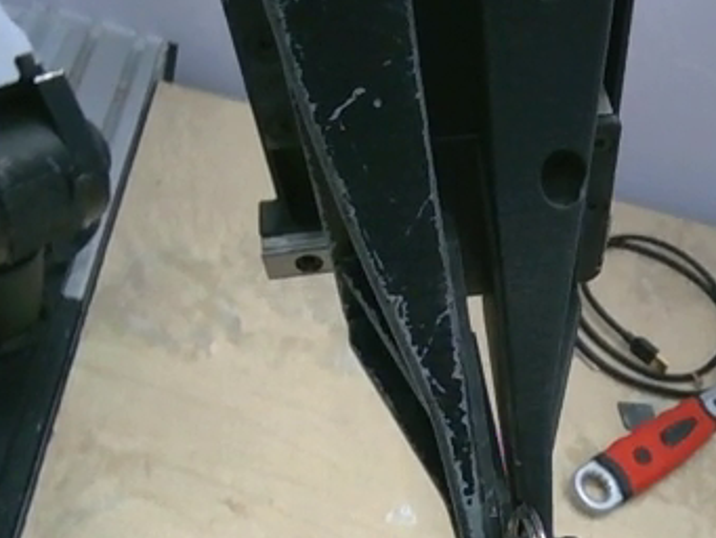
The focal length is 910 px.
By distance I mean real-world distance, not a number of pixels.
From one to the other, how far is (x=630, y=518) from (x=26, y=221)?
0.361m

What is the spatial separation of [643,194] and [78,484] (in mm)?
535

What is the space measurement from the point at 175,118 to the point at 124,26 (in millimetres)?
95

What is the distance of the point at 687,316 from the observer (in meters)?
0.680

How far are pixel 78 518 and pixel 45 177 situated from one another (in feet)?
0.524

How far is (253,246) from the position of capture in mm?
622

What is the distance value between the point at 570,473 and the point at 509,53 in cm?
44.4

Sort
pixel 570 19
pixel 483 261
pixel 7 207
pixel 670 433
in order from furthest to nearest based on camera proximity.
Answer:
1. pixel 670 433
2. pixel 7 207
3. pixel 483 261
4. pixel 570 19

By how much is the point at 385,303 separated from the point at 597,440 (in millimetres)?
451

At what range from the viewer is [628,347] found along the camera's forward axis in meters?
0.635

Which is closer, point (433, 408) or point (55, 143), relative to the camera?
point (433, 408)

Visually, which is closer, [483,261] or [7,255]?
[483,261]

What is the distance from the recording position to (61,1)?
734 mm

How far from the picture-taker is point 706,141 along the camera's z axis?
754mm

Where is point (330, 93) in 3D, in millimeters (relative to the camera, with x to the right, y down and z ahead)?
(-3, -26, 143)

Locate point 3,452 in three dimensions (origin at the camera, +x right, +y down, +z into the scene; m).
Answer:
(-0.164, 0.088, 0.468)

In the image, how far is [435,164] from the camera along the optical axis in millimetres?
156

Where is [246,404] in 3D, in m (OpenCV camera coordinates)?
(-0.059, 0.076, 0.529)

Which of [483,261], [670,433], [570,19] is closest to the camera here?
[570,19]

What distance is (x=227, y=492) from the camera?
1.592 ft

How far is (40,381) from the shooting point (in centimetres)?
50.3

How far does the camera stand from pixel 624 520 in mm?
526

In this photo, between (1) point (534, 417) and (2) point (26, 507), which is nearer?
(1) point (534, 417)
